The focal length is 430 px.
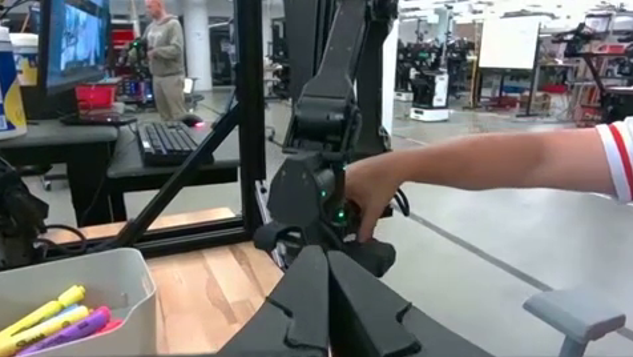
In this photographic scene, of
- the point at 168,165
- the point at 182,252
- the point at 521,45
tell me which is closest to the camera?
the point at 182,252

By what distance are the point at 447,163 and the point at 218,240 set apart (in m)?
0.396

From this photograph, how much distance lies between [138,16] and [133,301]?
4.436 m

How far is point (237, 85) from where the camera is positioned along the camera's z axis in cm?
66.1

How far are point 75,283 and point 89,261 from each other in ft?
0.097

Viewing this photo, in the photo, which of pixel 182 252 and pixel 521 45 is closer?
pixel 182 252

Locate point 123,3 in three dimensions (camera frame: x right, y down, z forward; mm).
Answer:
(-1947, -1757, 4249)

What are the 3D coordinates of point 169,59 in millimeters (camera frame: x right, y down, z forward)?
(-1299, -1049, 3753)

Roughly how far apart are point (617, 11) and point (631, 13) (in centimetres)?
11.7

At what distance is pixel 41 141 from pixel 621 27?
214.28 inches

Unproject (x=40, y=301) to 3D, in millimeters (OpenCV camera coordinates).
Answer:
(-321, 143, 474)

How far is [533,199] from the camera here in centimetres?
364.2

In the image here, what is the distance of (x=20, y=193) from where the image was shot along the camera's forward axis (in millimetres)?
558

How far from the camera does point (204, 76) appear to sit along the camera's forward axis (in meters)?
4.600

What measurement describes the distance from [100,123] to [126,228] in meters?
0.523

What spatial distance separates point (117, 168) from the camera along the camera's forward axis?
0.949 meters

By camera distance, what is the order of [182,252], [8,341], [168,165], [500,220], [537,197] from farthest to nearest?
[537,197] > [500,220] > [168,165] > [182,252] > [8,341]

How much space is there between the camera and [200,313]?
530 millimetres

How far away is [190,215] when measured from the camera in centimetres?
83.0

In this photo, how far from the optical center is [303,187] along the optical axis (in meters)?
0.408

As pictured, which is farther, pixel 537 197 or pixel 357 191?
pixel 537 197

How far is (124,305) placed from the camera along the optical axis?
1.719 ft
